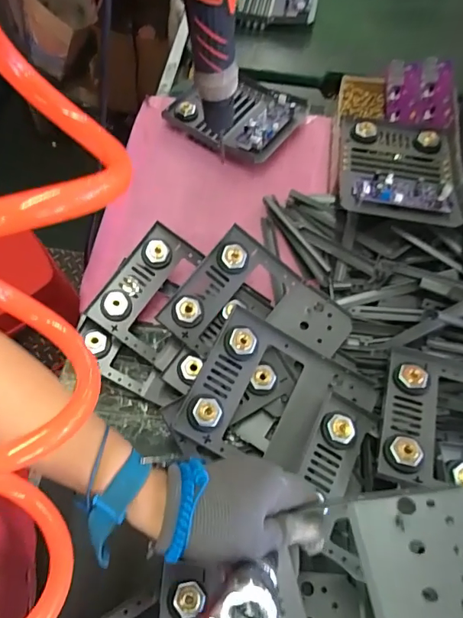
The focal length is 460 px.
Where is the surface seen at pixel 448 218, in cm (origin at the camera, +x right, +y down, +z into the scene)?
(25.7, -10.6, 58.1)

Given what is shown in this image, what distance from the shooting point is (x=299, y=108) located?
738mm

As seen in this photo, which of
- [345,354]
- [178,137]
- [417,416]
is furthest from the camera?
[178,137]

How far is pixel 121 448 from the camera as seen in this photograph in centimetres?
30.8

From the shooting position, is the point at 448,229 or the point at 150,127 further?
the point at 150,127

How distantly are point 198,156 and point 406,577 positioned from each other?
0.625 meters

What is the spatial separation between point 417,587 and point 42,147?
6.032ft

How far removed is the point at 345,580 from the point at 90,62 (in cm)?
165.7

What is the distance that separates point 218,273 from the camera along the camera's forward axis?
0.557 metres

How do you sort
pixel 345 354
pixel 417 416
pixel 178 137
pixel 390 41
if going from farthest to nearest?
pixel 390 41 > pixel 178 137 > pixel 345 354 > pixel 417 416

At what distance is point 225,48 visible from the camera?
1.357 feet

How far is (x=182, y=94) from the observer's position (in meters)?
0.779

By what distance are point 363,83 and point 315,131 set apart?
0.306ft

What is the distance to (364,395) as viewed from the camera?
52.6 cm

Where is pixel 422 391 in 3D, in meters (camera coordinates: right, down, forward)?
(0.198, 0.088, 0.499)

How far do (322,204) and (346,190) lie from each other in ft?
0.255

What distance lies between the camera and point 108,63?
5.018 ft

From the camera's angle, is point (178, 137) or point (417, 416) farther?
point (178, 137)

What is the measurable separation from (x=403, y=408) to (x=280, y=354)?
0.140 metres

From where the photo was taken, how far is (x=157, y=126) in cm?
76.8

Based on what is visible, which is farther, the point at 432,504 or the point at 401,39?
the point at 401,39

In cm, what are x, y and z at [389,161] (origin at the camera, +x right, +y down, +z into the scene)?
(20.5, -19.3, 63.8)

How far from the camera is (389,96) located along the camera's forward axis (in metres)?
0.725
